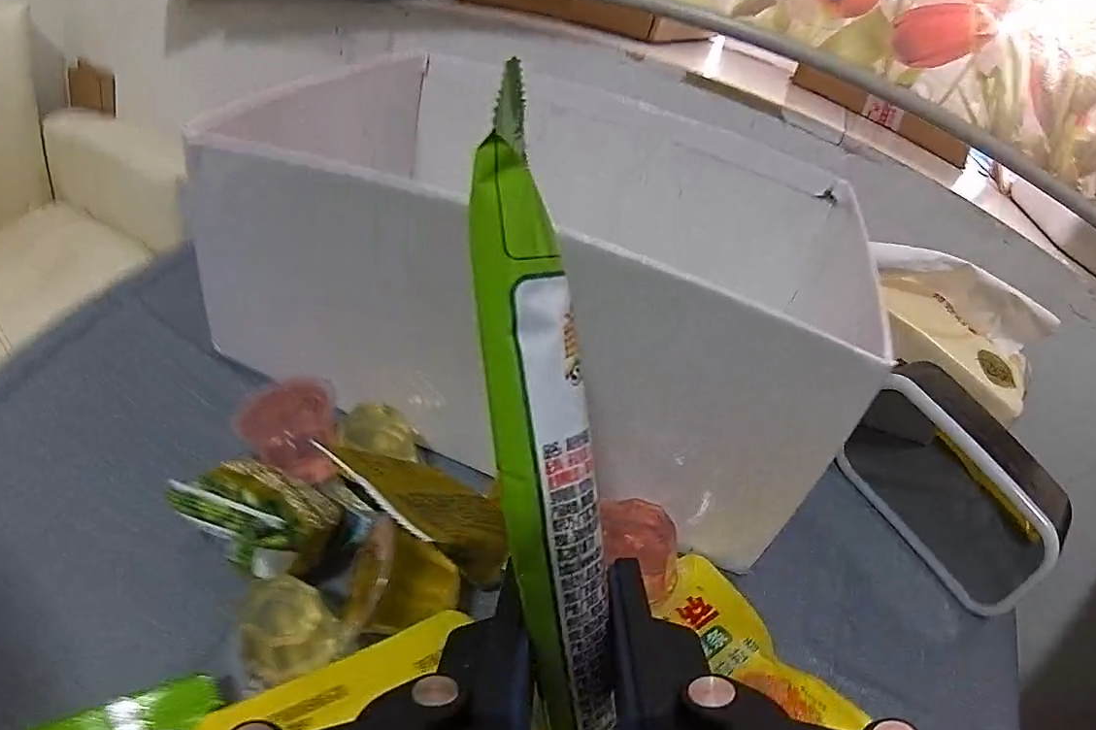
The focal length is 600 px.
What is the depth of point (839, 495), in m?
0.29
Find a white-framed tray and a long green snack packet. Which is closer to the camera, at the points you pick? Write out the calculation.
White-framed tray: pixel (957, 520), depth ≈ 28.4 cm
Long green snack packet: pixel (545, 414), depth ≈ 9.0 cm
Comparison: 9.0 < 28.4
Answer: long green snack packet
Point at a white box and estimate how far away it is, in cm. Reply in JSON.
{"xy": [346, 258], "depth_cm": 20.5}
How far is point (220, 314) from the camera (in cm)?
24.6
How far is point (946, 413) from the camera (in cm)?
24.7
